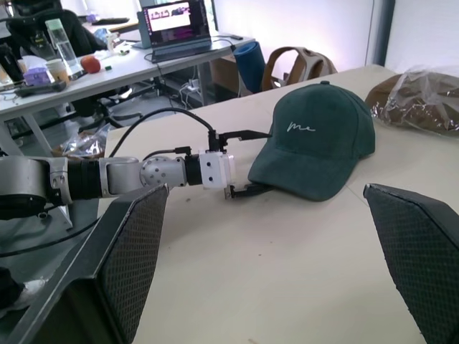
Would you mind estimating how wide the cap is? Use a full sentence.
The breadth of the cap is about 163 mm.

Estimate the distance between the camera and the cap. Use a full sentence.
The range from the camera to the cap is 466 mm.

